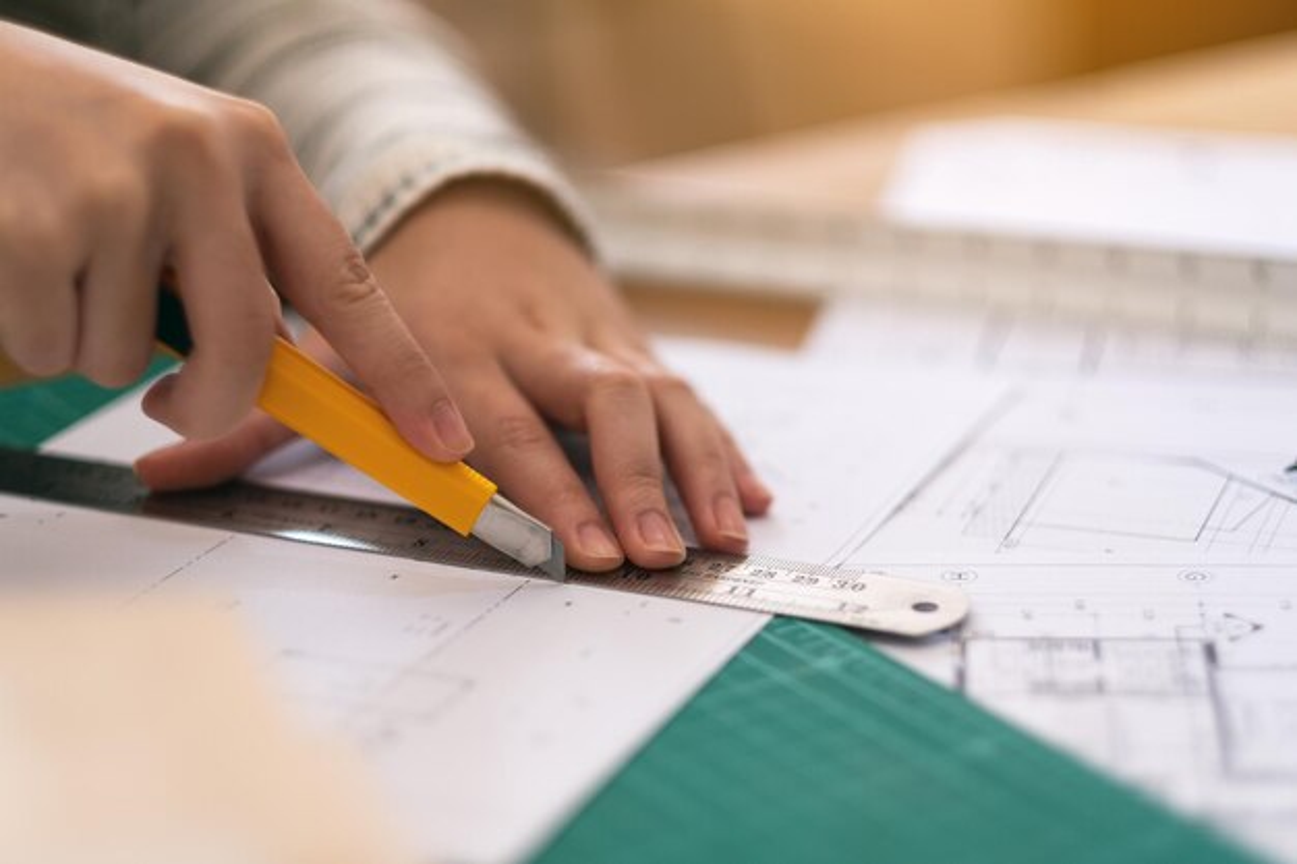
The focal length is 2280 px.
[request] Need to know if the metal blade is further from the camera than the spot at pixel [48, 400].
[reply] no
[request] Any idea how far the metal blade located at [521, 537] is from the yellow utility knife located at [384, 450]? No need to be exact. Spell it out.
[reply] thirty-six millimetres
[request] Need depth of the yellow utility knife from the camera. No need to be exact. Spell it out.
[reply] five hundred five millimetres
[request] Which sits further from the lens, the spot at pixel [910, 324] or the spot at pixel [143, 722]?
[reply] the spot at pixel [910, 324]
